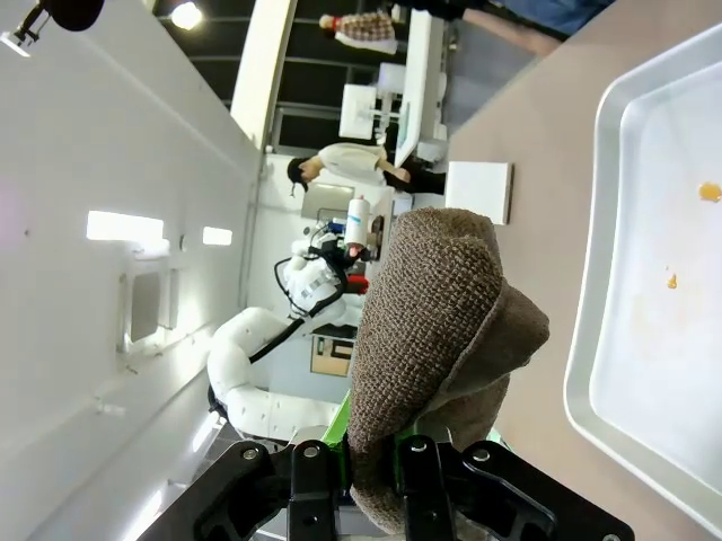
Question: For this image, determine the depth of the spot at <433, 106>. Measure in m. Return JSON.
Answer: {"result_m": 1.70}

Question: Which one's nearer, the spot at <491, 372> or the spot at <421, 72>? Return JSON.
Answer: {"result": "spot at <491, 372>"}

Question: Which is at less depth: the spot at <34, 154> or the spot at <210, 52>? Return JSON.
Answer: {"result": "spot at <34, 154>"}

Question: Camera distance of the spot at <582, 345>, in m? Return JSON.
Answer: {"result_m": 0.38}

